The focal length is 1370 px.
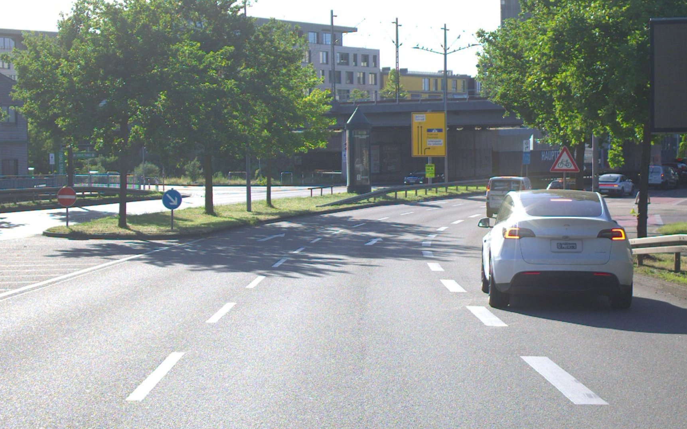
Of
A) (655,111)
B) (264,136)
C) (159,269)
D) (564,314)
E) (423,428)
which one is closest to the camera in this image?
(423,428)

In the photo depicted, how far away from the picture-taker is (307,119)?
208 feet

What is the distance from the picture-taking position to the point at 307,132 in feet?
207

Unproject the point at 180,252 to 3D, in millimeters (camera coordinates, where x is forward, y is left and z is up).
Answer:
(32773, 3906, -916)

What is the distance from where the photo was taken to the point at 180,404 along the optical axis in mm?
10047

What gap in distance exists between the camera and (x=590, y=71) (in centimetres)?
2976

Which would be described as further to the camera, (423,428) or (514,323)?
(514,323)

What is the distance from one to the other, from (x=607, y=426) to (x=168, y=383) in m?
3.70

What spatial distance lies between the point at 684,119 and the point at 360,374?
15.4m

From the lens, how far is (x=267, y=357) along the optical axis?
42.8 ft

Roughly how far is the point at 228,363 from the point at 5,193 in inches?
1848

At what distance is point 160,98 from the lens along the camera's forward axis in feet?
129

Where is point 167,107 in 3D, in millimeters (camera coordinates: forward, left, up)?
(42189, 5420, 3292)

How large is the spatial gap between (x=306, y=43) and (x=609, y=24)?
94.6 ft

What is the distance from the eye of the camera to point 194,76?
40.3m

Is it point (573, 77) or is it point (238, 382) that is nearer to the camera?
point (238, 382)

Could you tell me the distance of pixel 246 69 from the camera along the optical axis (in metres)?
50.4

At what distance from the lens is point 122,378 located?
11507 millimetres

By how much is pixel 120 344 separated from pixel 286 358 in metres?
1.91

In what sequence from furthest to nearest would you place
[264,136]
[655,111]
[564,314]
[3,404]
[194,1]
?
[264,136] → [194,1] → [655,111] → [564,314] → [3,404]

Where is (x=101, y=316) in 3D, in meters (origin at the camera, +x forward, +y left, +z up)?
(16.96, 3.00, -1.25)

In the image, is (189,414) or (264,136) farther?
(264,136)

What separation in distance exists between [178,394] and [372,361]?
9.16ft
